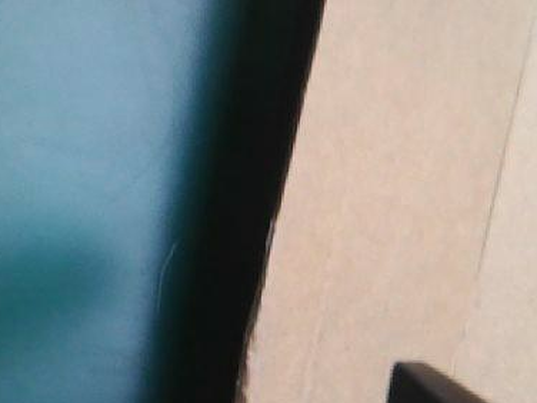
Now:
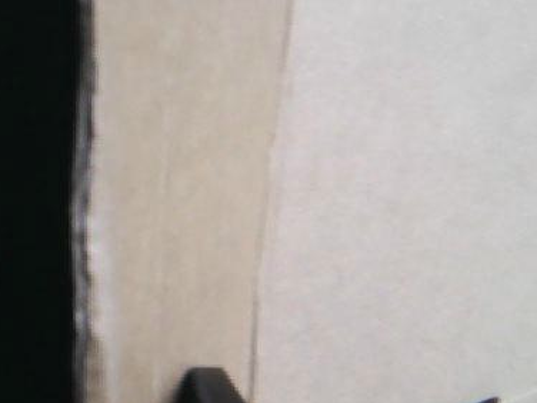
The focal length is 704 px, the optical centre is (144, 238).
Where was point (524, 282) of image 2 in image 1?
out of view
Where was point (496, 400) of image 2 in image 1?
out of view
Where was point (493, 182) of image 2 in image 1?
out of view
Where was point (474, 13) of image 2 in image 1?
out of view
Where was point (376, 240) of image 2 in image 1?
out of view
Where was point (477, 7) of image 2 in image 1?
out of view
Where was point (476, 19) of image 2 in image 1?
out of view
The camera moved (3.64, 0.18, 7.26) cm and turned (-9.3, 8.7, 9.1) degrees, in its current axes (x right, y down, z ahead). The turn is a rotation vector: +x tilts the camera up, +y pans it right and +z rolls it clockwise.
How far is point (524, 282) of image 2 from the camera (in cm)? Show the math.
In image 1: out of view, so can't triangulate
Depth ≈ 24.5 cm
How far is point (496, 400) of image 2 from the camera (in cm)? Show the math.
In image 1: out of view, so can't triangulate
Depth ≈ 25.1 cm
